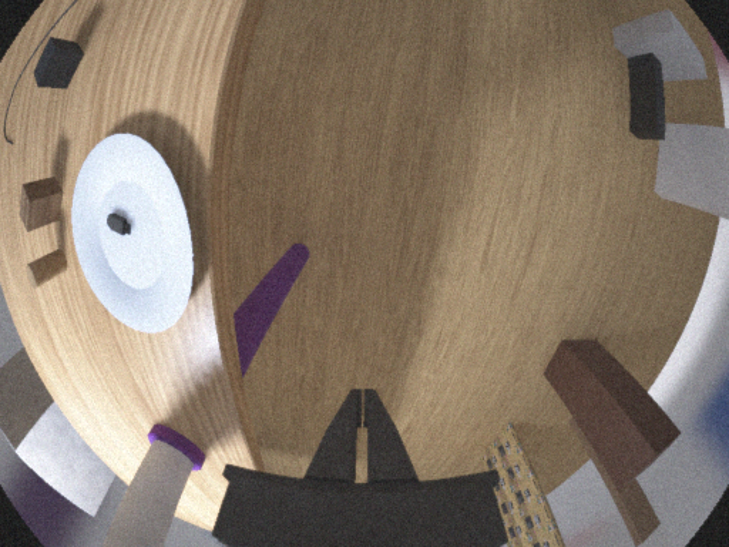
Camera-wise, the plate at pixel (x=154, y=244) or pixel (x=452, y=472), which is closer?
Answer: plate at pixel (x=154, y=244)
Between pixel (x=133, y=365) and the plug at pixel (x=118, y=224), which is further from where the shot was taken?
Answer: pixel (x=133, y=365)
please estimate depth for pixel (x=580, y=415)
[centimetres] Round it.
Answer: 95
